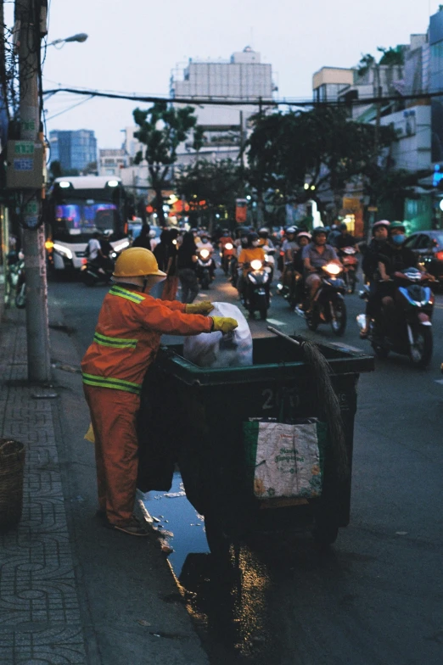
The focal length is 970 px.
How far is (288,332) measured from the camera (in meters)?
16.6

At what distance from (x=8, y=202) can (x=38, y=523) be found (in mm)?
8627

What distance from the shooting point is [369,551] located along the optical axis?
5480mm

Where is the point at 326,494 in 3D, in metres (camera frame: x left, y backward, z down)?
(-0.56, -5.20, 0.87)

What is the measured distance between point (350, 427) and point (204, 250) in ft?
74.5

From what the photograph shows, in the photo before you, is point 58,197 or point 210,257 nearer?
point 58,197

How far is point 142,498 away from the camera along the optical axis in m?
6.93

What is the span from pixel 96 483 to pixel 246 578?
2094 mm

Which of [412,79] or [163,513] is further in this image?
[412,79]

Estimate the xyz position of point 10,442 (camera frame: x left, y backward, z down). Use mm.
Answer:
(1258, -5766, 656)

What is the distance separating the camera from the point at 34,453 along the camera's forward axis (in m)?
7.50

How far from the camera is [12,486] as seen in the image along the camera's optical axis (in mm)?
5465

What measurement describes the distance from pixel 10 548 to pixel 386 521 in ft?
7.64

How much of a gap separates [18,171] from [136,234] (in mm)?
41877

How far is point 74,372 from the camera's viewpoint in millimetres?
12438

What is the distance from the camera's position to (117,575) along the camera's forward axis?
16.4 feet

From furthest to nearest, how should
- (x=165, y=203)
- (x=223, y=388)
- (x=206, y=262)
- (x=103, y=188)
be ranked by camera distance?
(x=165, y=203), (x=103, y=188), (x=206, y=262), (x=223, y=388)

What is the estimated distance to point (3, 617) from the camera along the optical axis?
429cm

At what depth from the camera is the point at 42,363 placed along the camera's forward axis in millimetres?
10852

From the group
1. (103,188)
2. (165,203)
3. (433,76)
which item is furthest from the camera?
(165,203)

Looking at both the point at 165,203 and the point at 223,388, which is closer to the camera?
the point at 223,388

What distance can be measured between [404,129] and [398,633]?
51157 mm

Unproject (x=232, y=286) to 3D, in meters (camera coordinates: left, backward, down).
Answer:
(-0.34, -28.27, -1.35)
